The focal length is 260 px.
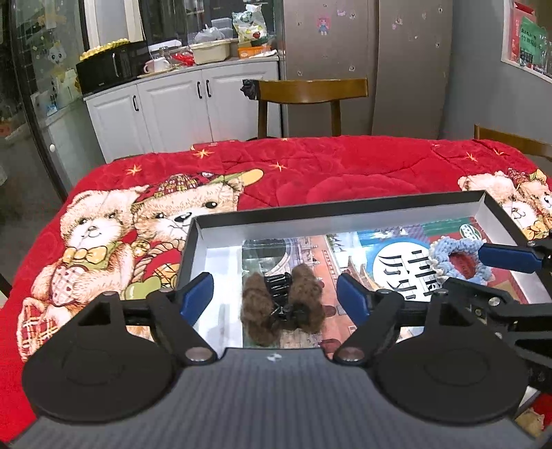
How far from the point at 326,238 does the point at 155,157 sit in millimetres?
323

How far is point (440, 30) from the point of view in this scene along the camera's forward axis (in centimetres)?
86.5

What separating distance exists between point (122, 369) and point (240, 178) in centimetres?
30.2

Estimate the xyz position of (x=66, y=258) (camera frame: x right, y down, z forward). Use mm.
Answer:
(-249, 48, 227)

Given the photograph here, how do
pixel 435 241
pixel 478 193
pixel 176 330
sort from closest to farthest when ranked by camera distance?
pixel 176 330 < pixel 435 241 < pixel 478 193

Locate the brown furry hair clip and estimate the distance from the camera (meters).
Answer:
[283, 307], 0.148 meters

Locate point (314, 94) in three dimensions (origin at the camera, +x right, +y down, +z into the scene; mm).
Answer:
(141, -447, 863)

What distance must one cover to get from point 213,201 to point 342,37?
109.5cm

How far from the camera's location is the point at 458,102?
107.1cm

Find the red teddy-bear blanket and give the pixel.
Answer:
(293, 169)

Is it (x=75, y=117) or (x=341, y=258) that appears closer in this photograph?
(x=341, y=258)

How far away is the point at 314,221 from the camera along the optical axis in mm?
228

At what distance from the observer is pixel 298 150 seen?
38.0cm

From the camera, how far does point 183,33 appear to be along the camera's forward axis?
1.530 m

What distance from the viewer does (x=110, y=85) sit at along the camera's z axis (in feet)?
4.189

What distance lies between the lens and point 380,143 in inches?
15.61

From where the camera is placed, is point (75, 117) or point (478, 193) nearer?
point (478, 193)

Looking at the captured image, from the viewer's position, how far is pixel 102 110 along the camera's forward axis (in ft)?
4.472

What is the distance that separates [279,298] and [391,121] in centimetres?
134.9
